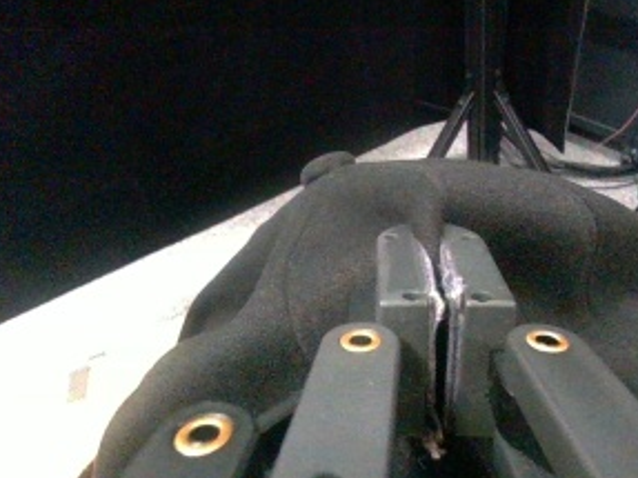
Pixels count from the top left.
Determine whether pixel (412, 138) or pixel (83, 76) is closer to the camera.
Answer:
It's pixel (83, 76).
Determine whether pixel (205, 187) or pixel (150, 87) is closer to the camera.
Answer:
It's pixel (150, 87).
Determine whether pixel (196, 207) or pixel (94, 27) is closer to the camera.
Answer:
It's pixel (94, 27).
What's the camera depth reading for pixel (127, 143) (m)?
Answer:
Its depth is about 1.22 metres.
How far is pixel (127, 143) away from pixel (196, 207) (m)?
Answer:
I'd say 0.26 metres.
